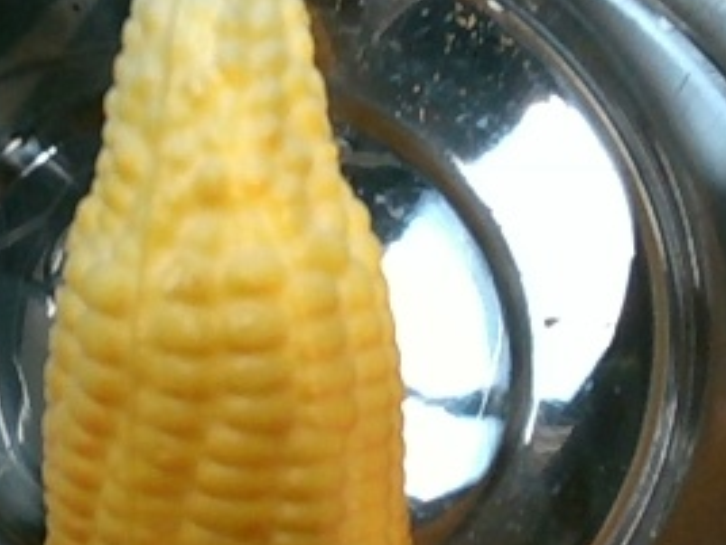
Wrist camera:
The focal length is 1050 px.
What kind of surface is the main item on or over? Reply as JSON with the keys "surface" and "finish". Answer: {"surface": "rounded metallic-looking dish or basin", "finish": "shiny and reflective"}
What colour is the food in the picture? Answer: The food is yellow.
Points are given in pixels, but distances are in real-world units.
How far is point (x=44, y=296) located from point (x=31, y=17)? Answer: 2.1 inches
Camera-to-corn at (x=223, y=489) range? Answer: 4.4 inches
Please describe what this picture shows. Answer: A close-up of a yellow ear of corn in front of a shiny, rounded, metallic-looking surface with bright reflections.
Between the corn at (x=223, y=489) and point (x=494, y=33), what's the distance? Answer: 5.0 inches
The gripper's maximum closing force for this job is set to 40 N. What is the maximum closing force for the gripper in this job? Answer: The maximum closing force is 40 N.
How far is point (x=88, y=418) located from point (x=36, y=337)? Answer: 4.8 inches
